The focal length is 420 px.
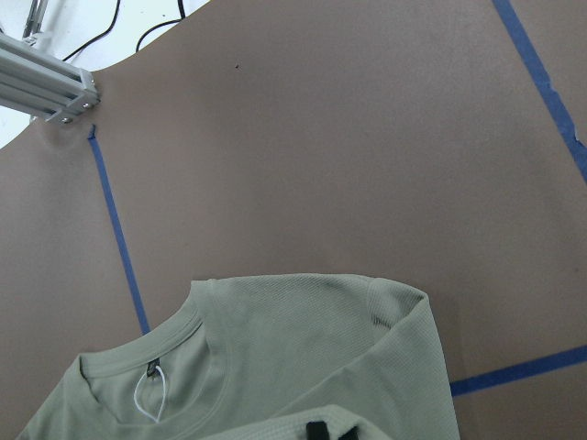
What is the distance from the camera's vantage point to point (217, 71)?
409 millimetres

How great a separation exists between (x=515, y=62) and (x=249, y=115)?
221mm

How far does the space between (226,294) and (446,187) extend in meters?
0.209

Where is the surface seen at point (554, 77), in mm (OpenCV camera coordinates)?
(184, -100, 299)

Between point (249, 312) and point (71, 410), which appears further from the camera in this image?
point (71, 410)

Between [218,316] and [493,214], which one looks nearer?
[493,214]

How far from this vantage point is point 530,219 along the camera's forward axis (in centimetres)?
29.9

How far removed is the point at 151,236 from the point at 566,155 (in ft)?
1.185

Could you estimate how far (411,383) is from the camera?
31.1cm

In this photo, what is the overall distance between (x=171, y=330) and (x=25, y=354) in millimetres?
207

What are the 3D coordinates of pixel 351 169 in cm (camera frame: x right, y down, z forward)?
(4.7, -4.1, 35.0)

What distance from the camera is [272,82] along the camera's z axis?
0.385 metres

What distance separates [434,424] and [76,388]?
353 mm

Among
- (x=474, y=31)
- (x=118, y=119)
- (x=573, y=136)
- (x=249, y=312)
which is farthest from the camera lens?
(x=118, y=119)

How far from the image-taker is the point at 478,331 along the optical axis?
30.6 cm

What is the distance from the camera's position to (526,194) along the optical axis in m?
0.301

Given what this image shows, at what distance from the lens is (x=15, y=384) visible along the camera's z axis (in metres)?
0.481

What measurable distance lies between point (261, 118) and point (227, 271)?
14.4cm

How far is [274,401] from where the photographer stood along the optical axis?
0.358 metres

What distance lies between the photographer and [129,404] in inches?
16.30

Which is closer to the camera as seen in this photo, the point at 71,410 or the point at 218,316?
the point at 218,316

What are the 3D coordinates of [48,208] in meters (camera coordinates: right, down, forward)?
(-0.281, -0.012, 0.483)

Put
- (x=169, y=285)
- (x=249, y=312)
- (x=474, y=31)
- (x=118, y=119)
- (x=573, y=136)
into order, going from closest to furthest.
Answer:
(x=573, y=136) → (x=474, y=31) → (x=249, y=312) → (x=169, y=285) → (x=118, y=119)
